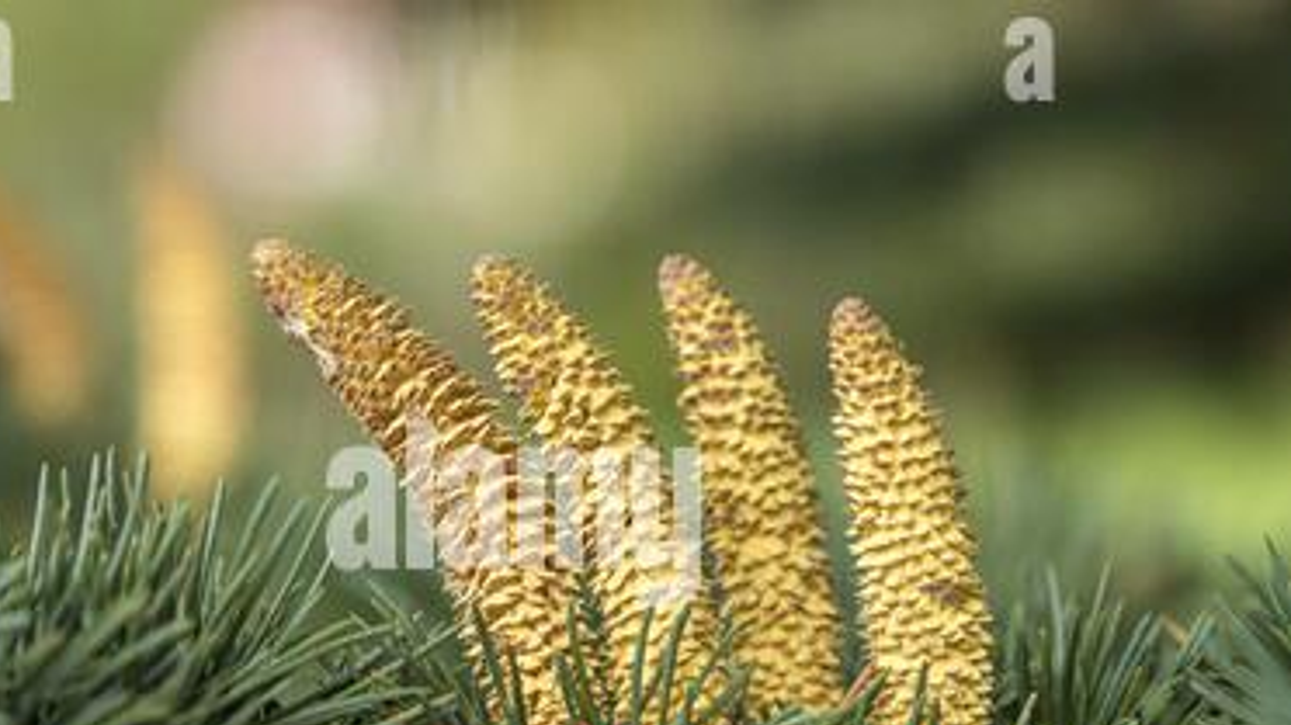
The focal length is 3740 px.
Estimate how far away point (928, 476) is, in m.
0.289
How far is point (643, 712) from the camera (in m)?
0.284
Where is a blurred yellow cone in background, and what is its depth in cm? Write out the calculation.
Pixel: (189, 338)
Opposite edges: (175, 168), (199, 494)
Span in the image = √((199 - 175)² + (494 - 168)²) = 327 px
True span ≈ 4.6 cm
Depth = focal length × true span / span in the image = 3740 × 4.6 / 327 = 52.6 cm
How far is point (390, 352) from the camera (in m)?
0.285
